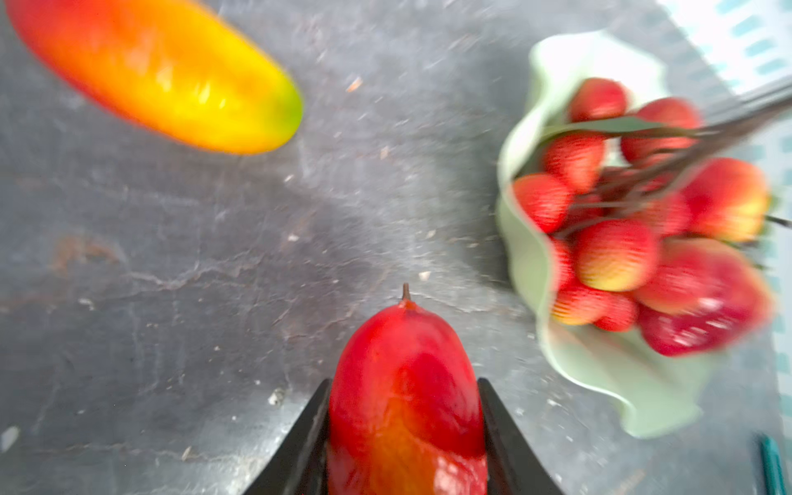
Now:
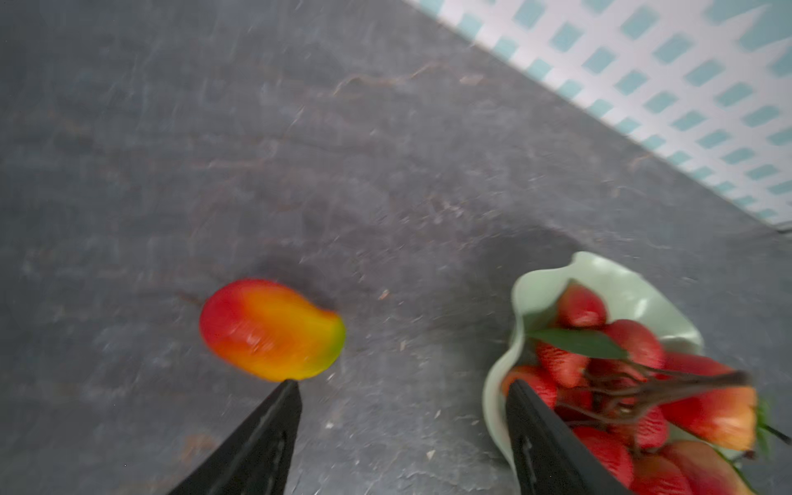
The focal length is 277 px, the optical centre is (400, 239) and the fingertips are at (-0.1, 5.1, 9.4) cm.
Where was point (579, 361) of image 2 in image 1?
[598, 158]
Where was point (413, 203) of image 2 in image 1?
out of view
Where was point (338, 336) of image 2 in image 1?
[289, 88]
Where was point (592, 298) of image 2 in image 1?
[614, 88]
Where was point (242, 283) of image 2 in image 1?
out of view
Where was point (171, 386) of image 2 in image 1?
[7, 164]
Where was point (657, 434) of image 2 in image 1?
[677, 220]
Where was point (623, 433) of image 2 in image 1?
[646, 219]
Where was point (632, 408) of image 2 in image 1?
[658, 191]
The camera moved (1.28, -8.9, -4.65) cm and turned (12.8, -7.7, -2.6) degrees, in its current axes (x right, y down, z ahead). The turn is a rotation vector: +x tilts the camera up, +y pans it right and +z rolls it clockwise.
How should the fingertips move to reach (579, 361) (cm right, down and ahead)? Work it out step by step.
Same point in image 1: (598, 158)
Lens distortion: small, but non-square pixels can throw off triangulation
Depth by eye ≈ 20.5 cm
Right of the camera ≈ 13.3 cm
Down from the camera ≈ 8.5 cm
From the fingertips = (right, down, depth) - fingertips = (13.3, 8.5, 20.5) - (-0.1, 5.1, 9.4) = (13.4, 3.4, 11.1) cm
Would closing now pinch that exact spot? no
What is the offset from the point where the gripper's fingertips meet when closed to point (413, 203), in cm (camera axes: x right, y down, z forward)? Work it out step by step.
Same point in image 1: out of view, so can't triangulate
Depth by eye ≈ 26.1 cm
Right of the camera ≈ 1.3 cm
Down from the camera ≈ -3.2 cm
From the fingertips = (right, down, depth) - fingertips = (1.3, -3.2, 26.1) - (-0.1, 5.1, 9.4) = (1.4, -8.3, 16.7) cm
Would closing now pinch that exact spot? no
